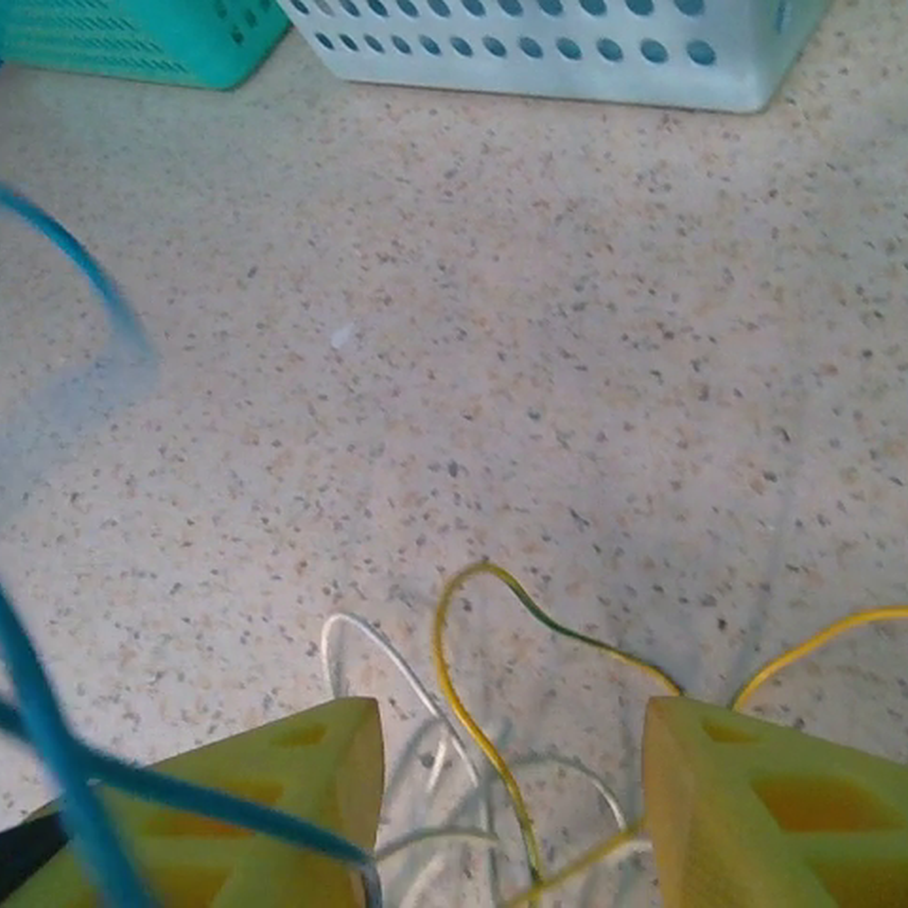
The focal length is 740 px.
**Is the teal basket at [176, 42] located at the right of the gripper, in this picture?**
No.

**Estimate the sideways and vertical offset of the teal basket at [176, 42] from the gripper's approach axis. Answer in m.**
Left by 0.145 m, then up by 0.095 m.

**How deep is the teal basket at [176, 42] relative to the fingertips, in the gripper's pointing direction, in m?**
0.301 m.

